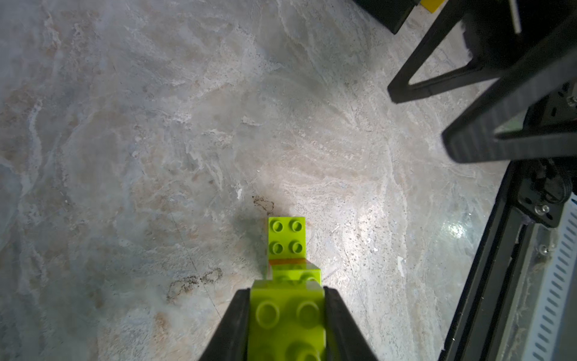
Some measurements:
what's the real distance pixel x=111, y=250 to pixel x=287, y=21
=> About 323mm
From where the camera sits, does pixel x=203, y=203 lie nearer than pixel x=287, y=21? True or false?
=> True
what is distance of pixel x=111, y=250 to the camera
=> About 199mm
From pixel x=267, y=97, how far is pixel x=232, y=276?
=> About 195mm
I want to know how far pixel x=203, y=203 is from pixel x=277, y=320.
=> About 158mm
